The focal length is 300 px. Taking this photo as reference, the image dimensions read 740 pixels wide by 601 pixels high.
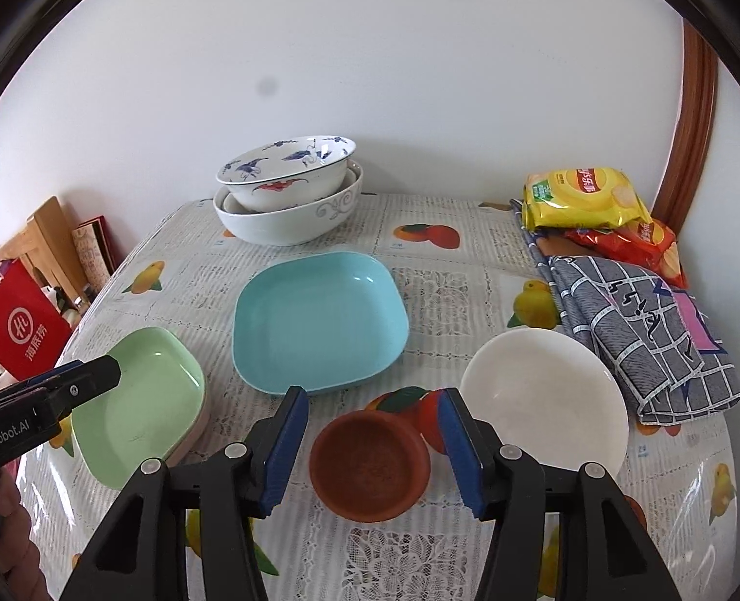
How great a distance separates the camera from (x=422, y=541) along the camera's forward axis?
142 mm

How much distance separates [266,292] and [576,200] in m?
0.384

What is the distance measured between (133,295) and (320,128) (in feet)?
1.205

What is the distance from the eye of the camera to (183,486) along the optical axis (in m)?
0.059

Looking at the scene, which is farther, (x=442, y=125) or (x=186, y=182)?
(x=186, y=182)

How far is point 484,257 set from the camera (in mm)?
337

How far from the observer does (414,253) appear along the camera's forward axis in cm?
33.8

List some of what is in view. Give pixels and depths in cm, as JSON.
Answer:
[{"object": "brown dish", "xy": [370, 472], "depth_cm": 16.9}]

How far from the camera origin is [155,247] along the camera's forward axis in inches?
15.55

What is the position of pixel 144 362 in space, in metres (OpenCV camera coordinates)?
(-0.222, 0.057, 0.229)

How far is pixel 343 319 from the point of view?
268 mm

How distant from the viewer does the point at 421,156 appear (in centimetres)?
42.2

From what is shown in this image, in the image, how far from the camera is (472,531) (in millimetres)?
143

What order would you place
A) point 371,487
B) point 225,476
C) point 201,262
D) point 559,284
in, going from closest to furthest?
point 225,476, point 371,487, point 559,284, point 201,262

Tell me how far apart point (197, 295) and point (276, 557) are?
0.923 ft

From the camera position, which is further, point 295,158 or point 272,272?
point 295,158

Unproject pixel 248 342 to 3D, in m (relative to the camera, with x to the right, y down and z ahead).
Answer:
(-0.106, 0.036, 0.243)

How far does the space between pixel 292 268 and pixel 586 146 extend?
1.623ft
